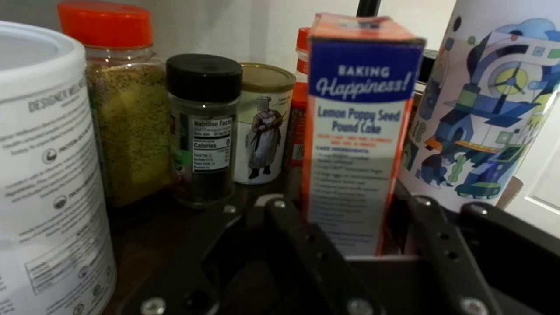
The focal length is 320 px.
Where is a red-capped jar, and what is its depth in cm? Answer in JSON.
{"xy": [127, 110], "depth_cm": 22.5}
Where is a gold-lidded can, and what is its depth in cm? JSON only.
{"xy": [264, 127], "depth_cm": 28.4}
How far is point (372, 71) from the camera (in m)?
0.102
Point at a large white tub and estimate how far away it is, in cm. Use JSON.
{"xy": [48, 166], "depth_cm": 12.4}
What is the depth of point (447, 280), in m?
0.078
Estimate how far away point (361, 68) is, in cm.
10.2
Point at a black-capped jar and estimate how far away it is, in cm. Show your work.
Location: (203, 131)
Edge pixels: (195, 207), (205, 54)
Apparent size = sqrt((205 - 195)**2 + (207 - 54)**2) = 153 px
Physical size ~ 12.3 cm
Depth = focal length * physical size / apparent size = 320 * 12.3 / 153 = 25.7 cm
